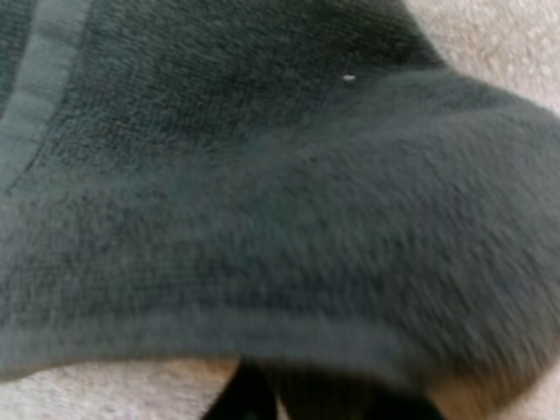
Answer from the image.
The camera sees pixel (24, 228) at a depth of 15.0 centimeters.
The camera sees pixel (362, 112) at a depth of 15.6 centimeters.
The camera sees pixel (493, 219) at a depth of 12.7 centimeters.
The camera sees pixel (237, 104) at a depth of 16.2 centimeters.
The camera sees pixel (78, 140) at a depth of 15.9 centimeters.
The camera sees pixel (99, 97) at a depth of 16.0 centimeters.
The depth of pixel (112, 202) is 15.1 centimeters.
